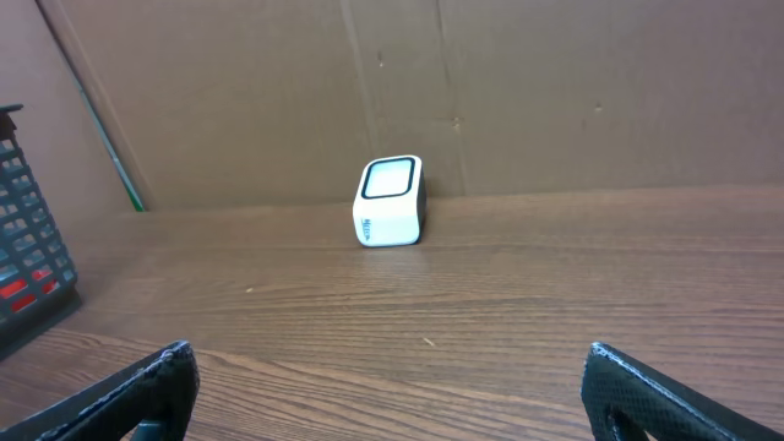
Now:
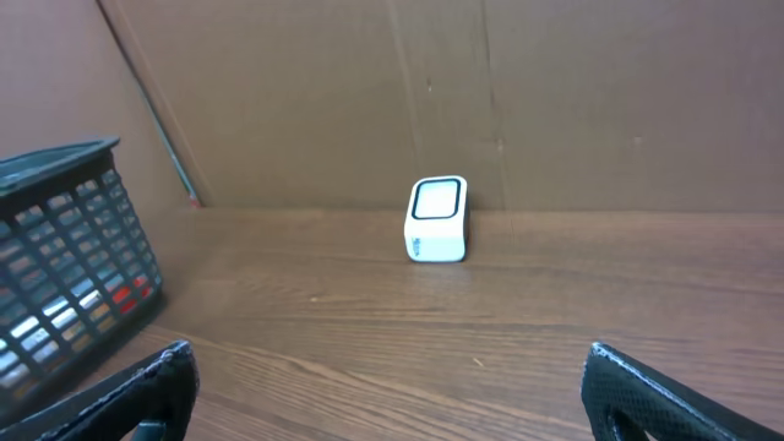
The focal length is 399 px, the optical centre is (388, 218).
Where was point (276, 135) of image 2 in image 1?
[221, 126]
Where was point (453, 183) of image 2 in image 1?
[407, 161]
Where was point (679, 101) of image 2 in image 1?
[637, 64]
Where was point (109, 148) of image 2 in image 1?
[6, 112]
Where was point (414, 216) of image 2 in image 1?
[364, 195]
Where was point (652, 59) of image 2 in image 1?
[607, 20]
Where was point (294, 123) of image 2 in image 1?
[240, 111]
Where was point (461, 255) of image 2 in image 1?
[415, 236]
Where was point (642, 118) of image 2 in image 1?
[601, 85]
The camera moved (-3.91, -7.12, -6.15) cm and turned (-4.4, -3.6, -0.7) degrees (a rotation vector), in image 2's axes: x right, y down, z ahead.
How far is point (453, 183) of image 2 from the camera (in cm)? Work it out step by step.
In image 1: (407, 161)
Lens distortion: small
With the camera's turn undone = (407, 161) rotated by (4.4, 3.6, 0.7) degrees = (434, 129)
Shift in y = 129 − 183 = -54 px
Pixels from centre = 129 − 218 = -89 px
Depth = (focal length × move down − pixels from centre × move ahead) ÷ shift = (399 × (-7.12) − (-89) × (-6.15)) ÷ (-54) = (-2840.88 − 547.35) ÷ (-54) = -3388.23 ÷ (-54) = 62.7 cm
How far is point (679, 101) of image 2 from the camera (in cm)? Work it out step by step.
In image 1: (637, 64)
Lens distortion: small
With the camera's turn undone = (637, 64) rotated by (4.4, 3.6, 0.7) degrees = (685, 23)
Shift in y = 23 − 101 = -78 px
Pixels from centre = 23 − 218 = -195 px
Depth = (focal length × move down − pixels from centre × move ahead) ÷ shift = (399 × (-7.12) − (-195) × (-6.15)) ÷ (-78) = (-2840.88 − 1199.25) ÷ (-78) = -4040.13 ÷ (-78) = 51.8 cm
